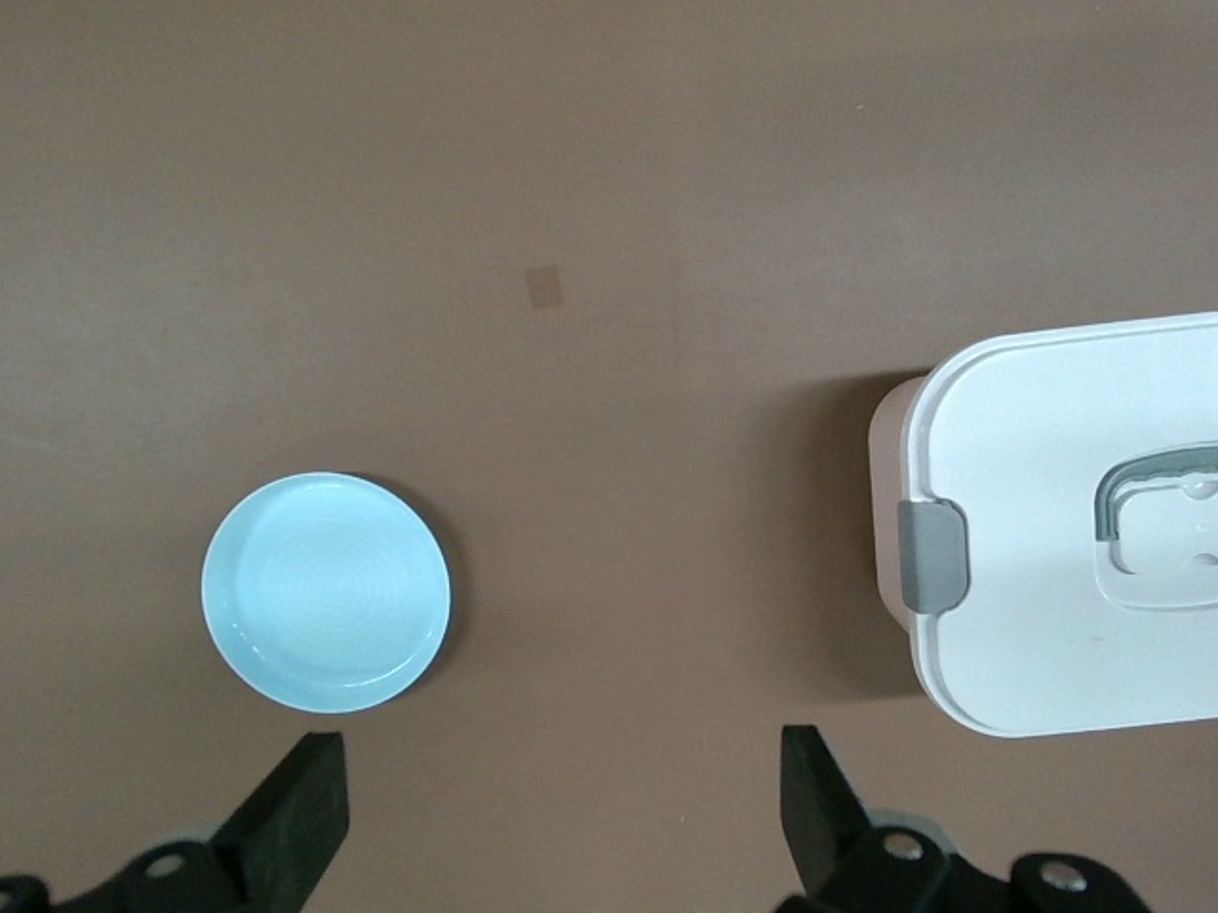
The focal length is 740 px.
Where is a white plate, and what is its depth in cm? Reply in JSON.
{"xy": [328, 598], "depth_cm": 56.7}
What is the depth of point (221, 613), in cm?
56.0
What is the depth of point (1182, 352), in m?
0.40
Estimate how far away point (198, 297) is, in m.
0.54
